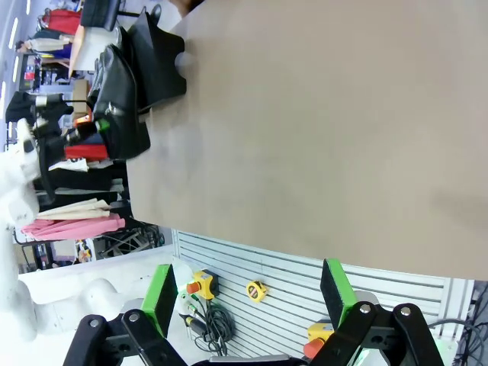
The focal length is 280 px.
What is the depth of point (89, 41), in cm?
269.4
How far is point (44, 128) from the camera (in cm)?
45.6
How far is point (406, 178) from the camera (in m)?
0.318
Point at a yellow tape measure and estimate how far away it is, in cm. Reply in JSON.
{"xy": [255, 290], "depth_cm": 74.4}
